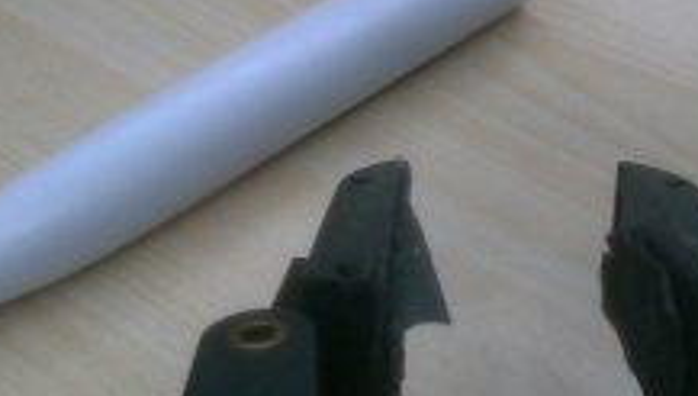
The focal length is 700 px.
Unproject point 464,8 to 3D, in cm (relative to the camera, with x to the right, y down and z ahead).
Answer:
(2.9, -4.7, 17.1)

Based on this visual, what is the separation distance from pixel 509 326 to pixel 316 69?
0.07 metres

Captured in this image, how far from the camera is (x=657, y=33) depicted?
178 mm

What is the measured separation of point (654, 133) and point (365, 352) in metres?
0.12

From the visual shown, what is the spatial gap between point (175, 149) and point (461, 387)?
7.9 centimetres

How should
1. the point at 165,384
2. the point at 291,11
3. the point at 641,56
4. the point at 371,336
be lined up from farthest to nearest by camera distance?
the point at 291,11 → the point at 641,56 → the point at 165,384 → the point at 371,336

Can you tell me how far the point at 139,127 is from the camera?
0.16 m

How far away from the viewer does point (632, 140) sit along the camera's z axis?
164 millimetres

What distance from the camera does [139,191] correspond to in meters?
0.16

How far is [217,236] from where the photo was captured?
0.548 feet

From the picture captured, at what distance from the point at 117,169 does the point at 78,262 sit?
22mm

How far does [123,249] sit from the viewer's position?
16.9 cm

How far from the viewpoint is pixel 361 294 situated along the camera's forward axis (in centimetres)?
7.3

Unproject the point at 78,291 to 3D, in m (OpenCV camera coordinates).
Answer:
(-0.059, 0.020, 0.165)

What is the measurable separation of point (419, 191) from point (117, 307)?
7.2 cm

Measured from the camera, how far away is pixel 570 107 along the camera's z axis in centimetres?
17.1

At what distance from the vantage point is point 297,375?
64 millimetres

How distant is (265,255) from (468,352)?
0.05 meters

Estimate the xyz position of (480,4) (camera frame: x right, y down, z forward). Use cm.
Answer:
(3.4, -4.9, 17.2)

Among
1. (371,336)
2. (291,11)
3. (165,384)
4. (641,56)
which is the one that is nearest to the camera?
(371,336)

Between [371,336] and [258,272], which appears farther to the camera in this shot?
[258,272]

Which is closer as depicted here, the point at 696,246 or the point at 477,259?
the point at 696,246
